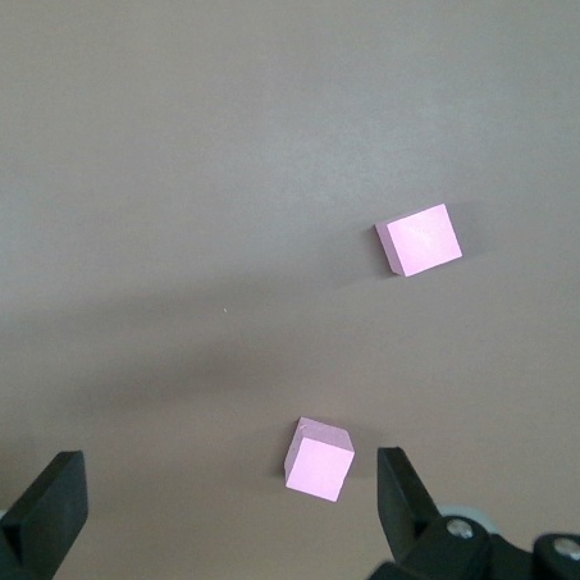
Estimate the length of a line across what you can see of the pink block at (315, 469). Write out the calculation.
Physical size ≈ 8.0 cm
Endpoints: (308, 494), (329, 425)
Apparent size = √((329 - 308)² + (494 - 425)²) = 72 px
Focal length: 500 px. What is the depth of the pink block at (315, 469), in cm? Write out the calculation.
Distance = focal length × physical size / apparent size = 500 × 8.0 / 72 = 55.6 cm
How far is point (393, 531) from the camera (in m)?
0.13
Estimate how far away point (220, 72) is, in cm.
55.6
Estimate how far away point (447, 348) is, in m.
0.58
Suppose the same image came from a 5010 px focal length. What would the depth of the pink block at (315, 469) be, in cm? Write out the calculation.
Distance = focal length × physical size / apparent size = 5010 × 8.0 / 72 = 556.7 cm
